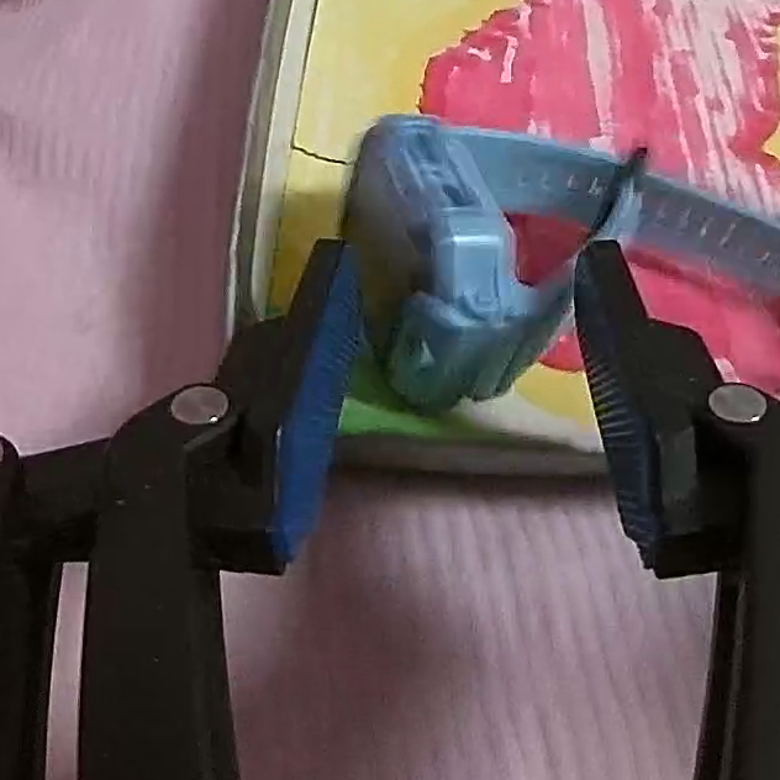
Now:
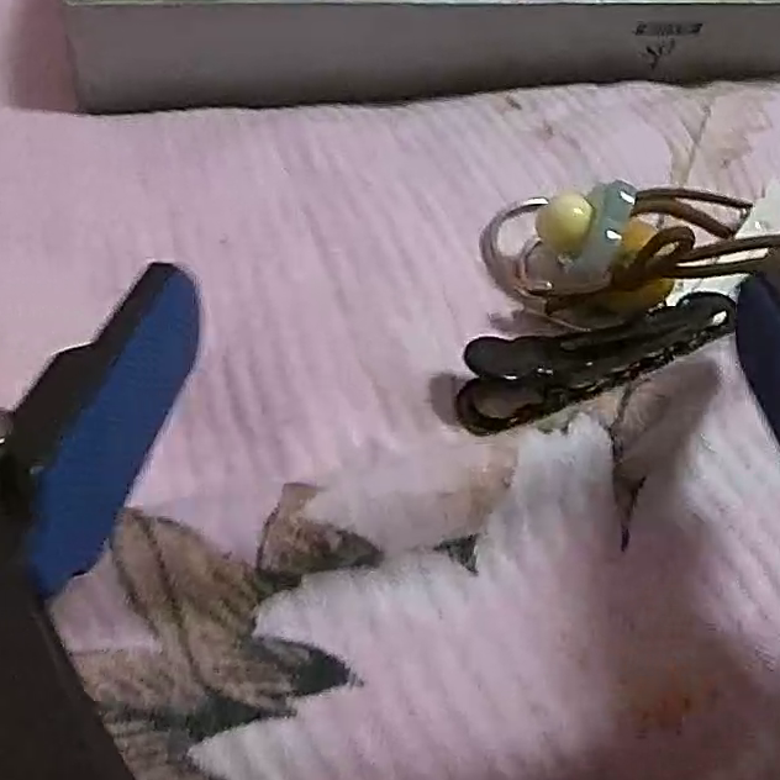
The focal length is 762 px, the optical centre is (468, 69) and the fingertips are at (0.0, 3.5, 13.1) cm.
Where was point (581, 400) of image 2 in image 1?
out of view
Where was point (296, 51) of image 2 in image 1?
[558, 478]
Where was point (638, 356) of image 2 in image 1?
out of view
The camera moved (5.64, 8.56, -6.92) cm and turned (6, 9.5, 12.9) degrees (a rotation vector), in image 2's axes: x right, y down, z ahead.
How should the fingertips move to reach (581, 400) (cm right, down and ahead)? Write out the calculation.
Same point in image 1: out of view, so can't triangulate
Estimated depth ≈ 11.2 cm
Right of the camera ≈ 1.8 cm
Down from the camera ≈ 5.3 cm
From the fingertips = (right, down, depth) − fingertips = (1.8, 5.3, 11.2) − (0.0, 3.5, 13.1) = (1.8, 1.8, -1.9) cm
Between the fingers? maybe
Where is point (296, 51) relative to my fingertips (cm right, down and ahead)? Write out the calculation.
Same point in image 1: (558, 478)
Lens distortion: large, but it mostly cancels out here
With the camera's turn undone = (558, 478) rotated by (-6, -9.5, -12.9) degrees = (536, 561)
Parallax in y = 561 − 51 = 510 px
Pixels from centre = 561 − 69 = 492 px
Depth = (focal length × move down − pixels from centre × move ahead) ÷ parallax = (762 × 8.56 − 492 × (-6.92)) ÷ 510 = (6522.72 − (-3404.64)) ÷ 510 = 9927.36 ÷ 510 = 19.5 cm
Right of the camera = (x − centre x) × depth ÷ focal length = (296 − 468) × 19.5 ÷ 762 = -4.4 cm
Down from the camera = (y − centre y) × depth ÷ focal length = (51 − 69) × 19.5 ÷ 762 = -0.5 cm
From the fingertips = (right, down, depth) − fingertips = (-4.4, -0.5, 19.5) − (0.0, 3.5, 13.1) = (-4.4, -4.0, 6.4) cm
Between the fingers? no
